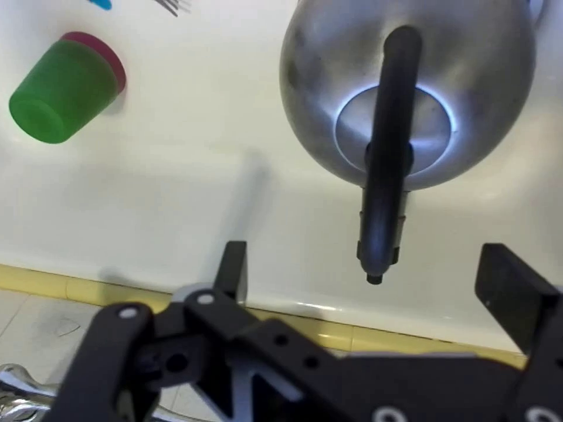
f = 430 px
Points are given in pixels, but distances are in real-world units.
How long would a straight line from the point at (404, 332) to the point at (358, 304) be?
5.3 cm
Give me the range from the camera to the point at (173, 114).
47.1 cm
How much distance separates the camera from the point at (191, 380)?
11.5 cm
